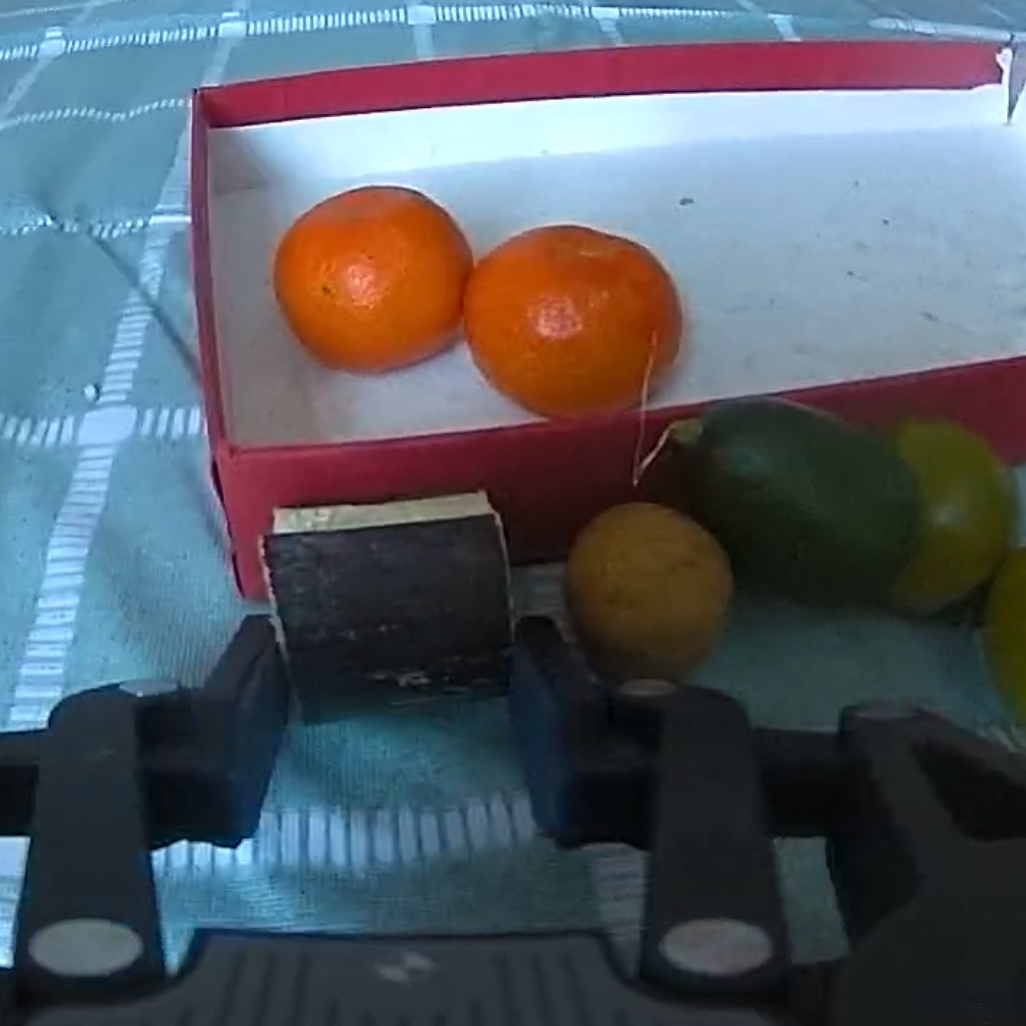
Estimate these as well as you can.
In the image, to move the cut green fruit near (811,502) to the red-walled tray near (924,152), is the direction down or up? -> up
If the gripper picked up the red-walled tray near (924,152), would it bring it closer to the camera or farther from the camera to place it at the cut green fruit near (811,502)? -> closer
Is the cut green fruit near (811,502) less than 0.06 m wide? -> yep
